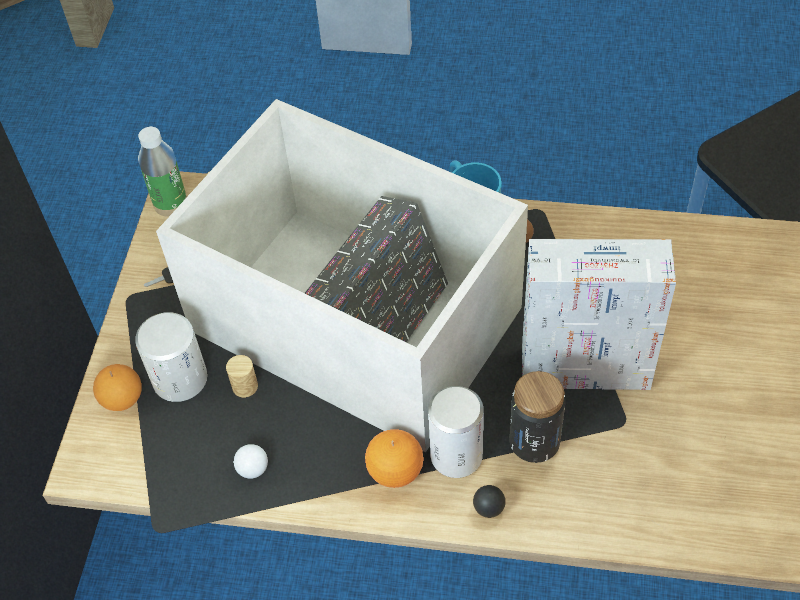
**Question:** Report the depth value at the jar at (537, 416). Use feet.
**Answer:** 4.6

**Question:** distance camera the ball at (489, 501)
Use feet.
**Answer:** 4.7

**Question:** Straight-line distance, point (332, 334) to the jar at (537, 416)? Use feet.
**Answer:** 0.9

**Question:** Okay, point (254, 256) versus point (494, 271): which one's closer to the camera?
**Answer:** point (494, 271)

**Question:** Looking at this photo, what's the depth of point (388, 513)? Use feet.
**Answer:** 4.8

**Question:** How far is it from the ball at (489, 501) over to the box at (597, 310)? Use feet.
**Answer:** 0.9

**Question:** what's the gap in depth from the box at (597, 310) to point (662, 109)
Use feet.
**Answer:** 5.1

